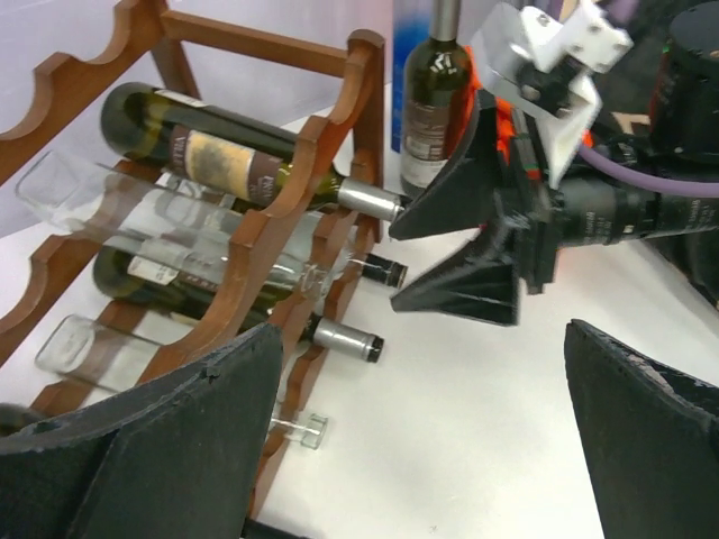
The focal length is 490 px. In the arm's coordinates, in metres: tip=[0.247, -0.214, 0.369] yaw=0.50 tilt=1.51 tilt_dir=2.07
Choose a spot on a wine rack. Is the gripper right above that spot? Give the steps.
Wine rack: pixel (153, 28)
Spot straight below the gripper: (397, 524)
Offset right in the image: about -0.234 m
Offset up in the image: about 0.356 m
Image right, in the arm's axes = (cos(yaw), sin(yaw)) = (cos(0.50), sin(0.50)) = (0.878, 0.479)
Image up, in the arm's axes = (-sin(yaw), cos(yaw)) = (-0.479, 0.878)
Move = offset right * image right + offset up * image up = -0.234 * (0.878, 0.479) + 0.356 * (-0.479, 0.878) = (-0.376, 0.200) m
New position = tip + move = (0.247, -0.214) + (-0.376, 0.200) = (-0.129, -0.014) m
Distance to move = sqrt((-0.376)^2 + 0.200^2) = 0.426 m
Lined up (within 0.02 m)? 0.426 >= 0.02, so no
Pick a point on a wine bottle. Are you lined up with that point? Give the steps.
Wine bottle: pixel (170, 131)
Spot straight below the gripper: (397, 524)
Offset right in the image: about -0.218 m
Offset up in the image: about 0.287 m
Image right, in the arm's axes = (cos(yaw), sin(yaw)) = (cos(0.50), sin(0.50)) = (0.878, 0.479)
Image up, in the arm's axes = (-sin(yaw), cos(yaw)) = (-0.479, 0.878)
Move = offset right * image right + offset up * image up = -0.218 * (0.878, 0.479) + 0.287 * (-0.479, 0.878) = (-0.329, 0.148) m
New position = tip + move = (0.247, -0.214) + (-0.329, 0.148) = (-0.082, -0.066) m
Distance to move = sqrt((-0.329)^2 + 0.148^2) = 0.361 m
Lined up (within 0.02 m)? 0.361 >= 0.02, so no
